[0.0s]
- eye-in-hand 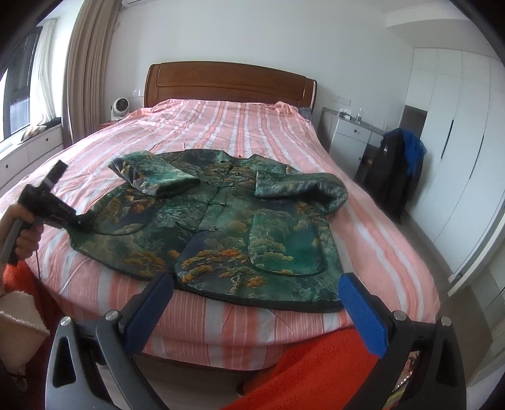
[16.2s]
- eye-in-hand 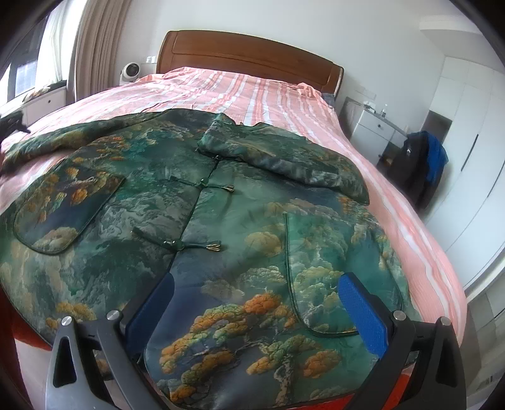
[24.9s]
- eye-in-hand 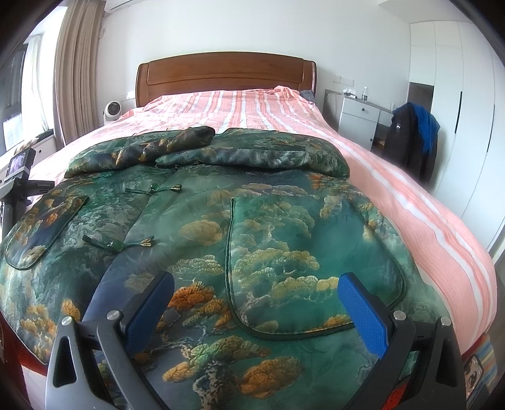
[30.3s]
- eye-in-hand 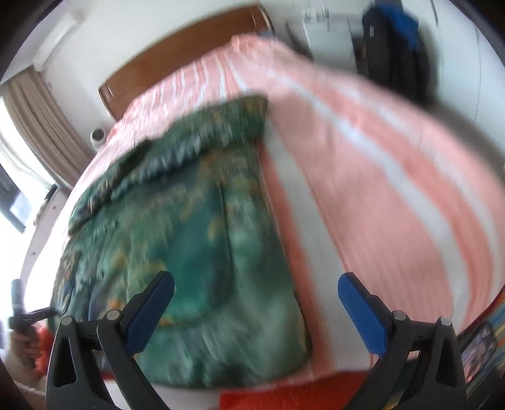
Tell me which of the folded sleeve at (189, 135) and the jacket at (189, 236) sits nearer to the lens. jacket
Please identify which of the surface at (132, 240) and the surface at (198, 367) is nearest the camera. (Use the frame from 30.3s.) surface at (198, 367)
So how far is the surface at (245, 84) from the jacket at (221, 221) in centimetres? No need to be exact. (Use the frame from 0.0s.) 185
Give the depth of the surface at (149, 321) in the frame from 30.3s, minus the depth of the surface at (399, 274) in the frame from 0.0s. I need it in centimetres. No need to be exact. -24
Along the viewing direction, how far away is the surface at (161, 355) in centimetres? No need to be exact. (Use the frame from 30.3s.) 11
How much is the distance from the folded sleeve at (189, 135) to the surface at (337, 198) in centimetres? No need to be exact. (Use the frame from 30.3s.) 24
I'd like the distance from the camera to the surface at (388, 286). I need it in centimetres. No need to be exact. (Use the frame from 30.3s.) 11
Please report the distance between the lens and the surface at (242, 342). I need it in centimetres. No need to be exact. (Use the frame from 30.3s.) 11
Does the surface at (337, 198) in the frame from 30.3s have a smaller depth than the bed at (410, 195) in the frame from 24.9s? Yes
